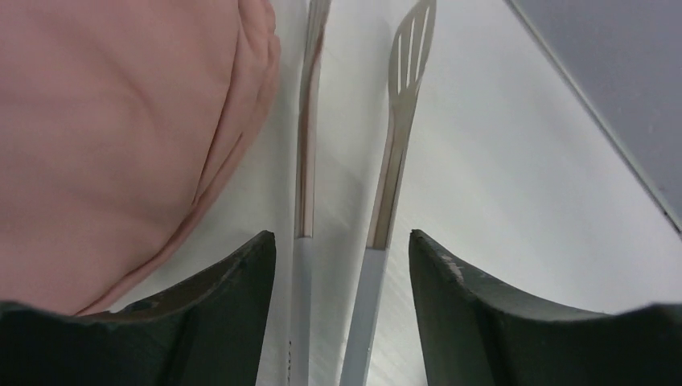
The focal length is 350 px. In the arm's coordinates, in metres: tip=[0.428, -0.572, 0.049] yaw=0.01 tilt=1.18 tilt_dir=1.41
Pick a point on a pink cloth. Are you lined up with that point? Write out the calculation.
Pink cloth: at (138, 80)
Going straight down, the gripper lands at: (322, 244)
Offset right in the picture ≈ -0.082 m
Offset up in the picture ≈ 0.050 m
Picture right, in the arm's axes = (cos(yaw), sin(yaw)) = (cos(0.01), sin(0.01)) = (1.000, 0.010)
Picture up, in the arm's axes = (-sin(yaw), cos(yaw)) = (-0.010, 1.000)
Move = offset right · picture right + offset up · picture up = -0.082 · (1.000, 0.010) + 0.050 · (-0.010, 1.000) = (-0.083, 0.049) m
Goal = tip + move = (0.428, -0.572) + (-0.083, 0.049) = (0.345, -0.523) m
Length of the move = √((-0.083)² + 0.049²) = 0.096 m
Lined up (within 0.02 m)? 0.096 ≥ 0.02, so no
